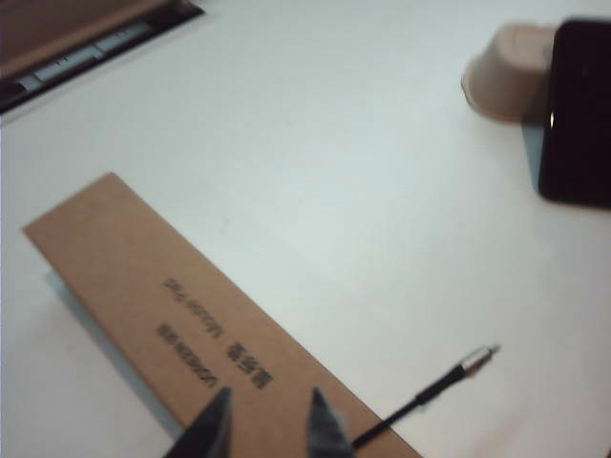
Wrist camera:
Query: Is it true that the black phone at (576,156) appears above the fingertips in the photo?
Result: yes
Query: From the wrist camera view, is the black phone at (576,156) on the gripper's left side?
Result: no
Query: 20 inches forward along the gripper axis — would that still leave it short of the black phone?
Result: no
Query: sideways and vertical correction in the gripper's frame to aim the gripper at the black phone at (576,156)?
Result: 8.7 inches to the right, 1.6 inches down
